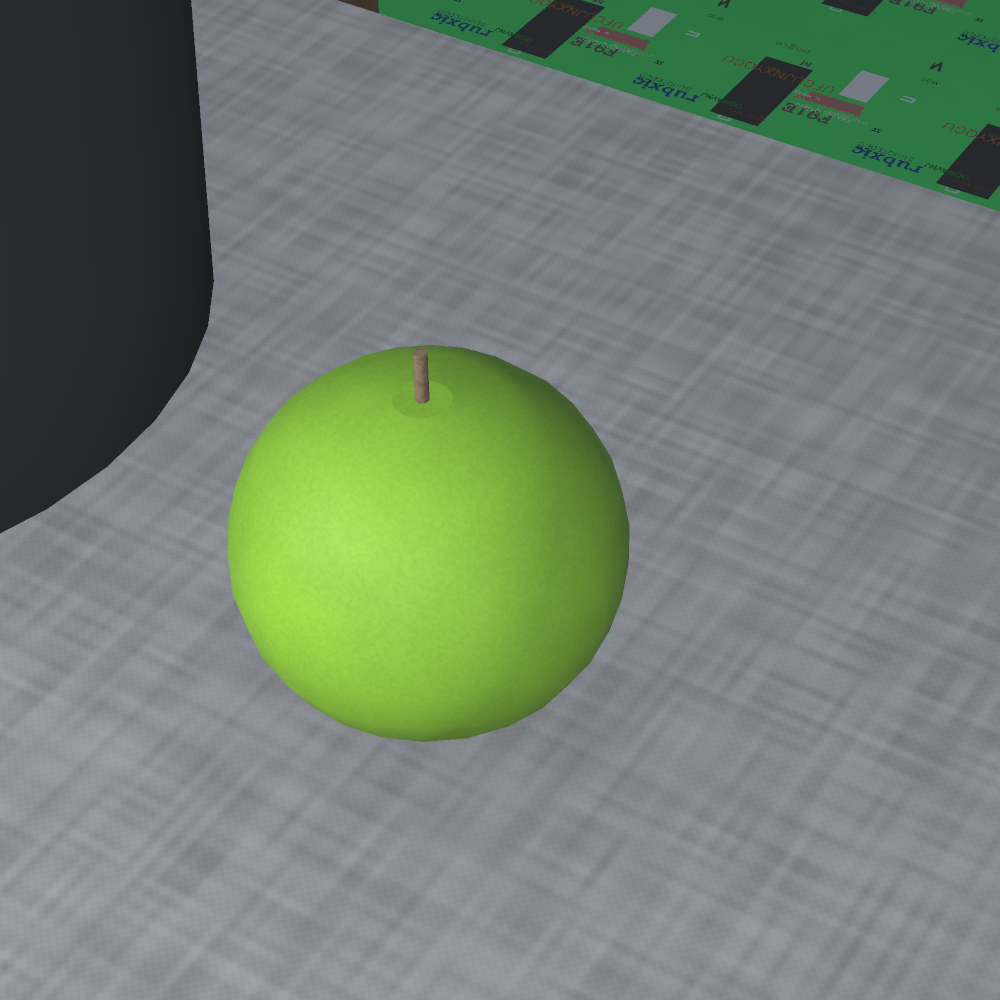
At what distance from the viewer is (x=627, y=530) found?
43.5 cm

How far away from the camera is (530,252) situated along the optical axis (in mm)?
563

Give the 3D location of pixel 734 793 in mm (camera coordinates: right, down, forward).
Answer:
(42, 52, 439)

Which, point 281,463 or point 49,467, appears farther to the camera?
point 49,467

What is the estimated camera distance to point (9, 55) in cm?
43.4

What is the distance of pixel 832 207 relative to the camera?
0.575 meters

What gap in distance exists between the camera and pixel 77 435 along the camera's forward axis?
19.54 inches

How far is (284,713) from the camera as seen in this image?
455mm

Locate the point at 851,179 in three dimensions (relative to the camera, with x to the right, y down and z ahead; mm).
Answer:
(83, -76, 584)

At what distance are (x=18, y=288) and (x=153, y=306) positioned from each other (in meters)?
0.046

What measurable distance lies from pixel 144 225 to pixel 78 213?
2.6 centimetres

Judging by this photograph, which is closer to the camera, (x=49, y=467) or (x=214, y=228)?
(x=49, y=467)

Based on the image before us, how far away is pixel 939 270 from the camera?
21.89 inches

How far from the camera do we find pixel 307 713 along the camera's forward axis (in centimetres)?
45.5

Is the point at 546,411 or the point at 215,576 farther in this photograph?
the point at 215,576

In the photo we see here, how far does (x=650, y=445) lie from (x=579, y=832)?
0.107 meters

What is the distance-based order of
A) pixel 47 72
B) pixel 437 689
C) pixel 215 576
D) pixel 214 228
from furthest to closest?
pixel 214 228
pixel 215 576
pixel 47 72
pixel 437 689

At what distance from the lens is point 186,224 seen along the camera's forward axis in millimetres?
515

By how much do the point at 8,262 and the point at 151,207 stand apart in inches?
1.72

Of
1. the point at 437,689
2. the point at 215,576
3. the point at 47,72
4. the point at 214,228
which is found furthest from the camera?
the point at 214,228

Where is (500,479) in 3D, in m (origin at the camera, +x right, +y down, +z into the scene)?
(0.000, -0.003, 0.410)

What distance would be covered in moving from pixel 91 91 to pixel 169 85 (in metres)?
0.034

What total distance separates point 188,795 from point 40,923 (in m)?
0.037
